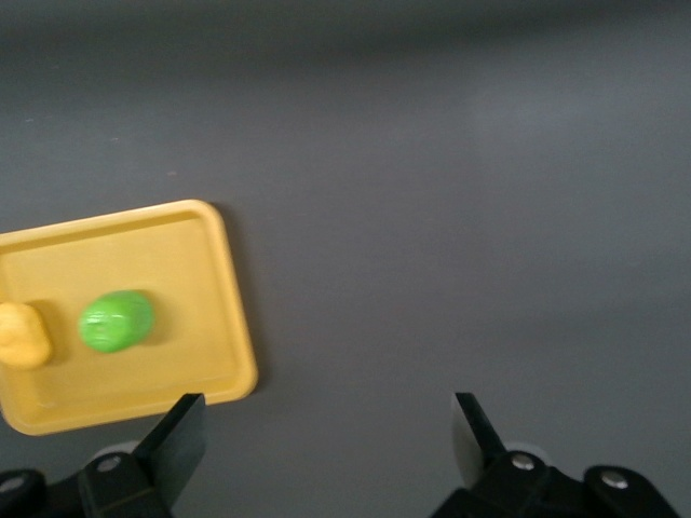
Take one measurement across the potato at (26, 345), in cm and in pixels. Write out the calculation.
True size ~ 7.9 cm
Edge pixels: (26, 304), (26, 369)
Apparent size = 369 - 304 = 65 px
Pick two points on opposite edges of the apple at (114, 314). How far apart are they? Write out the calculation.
True size ~ 7.0 cm
Edge pixels: (108, 293), (124, 349)
Apparent size = sqrt((124 - 108)**2 + (349 - 293)**2) = 58 px
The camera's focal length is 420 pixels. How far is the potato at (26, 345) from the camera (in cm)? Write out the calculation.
Distance from the camera = focal length * true size / apparent size = 420 * 7.9 / 65 = 51.0 cm
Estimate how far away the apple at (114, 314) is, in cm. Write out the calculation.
Distance from the camera = focal length * true size / apparent size = 420 * 7.0 / 58 = 50.7 cm
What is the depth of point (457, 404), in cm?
14.0
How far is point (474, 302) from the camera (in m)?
0.555
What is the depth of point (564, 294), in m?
0.559
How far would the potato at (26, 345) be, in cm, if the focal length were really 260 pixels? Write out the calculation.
Distance from the camera = focal length * true size / apparent size = 260 * 7.9 / 65 = 31.6 cm
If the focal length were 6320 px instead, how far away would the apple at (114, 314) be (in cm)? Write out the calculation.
Distance from the camera = focal length * true size / apparent size = 6320 * 7.0 / 58 = 762.8 cm
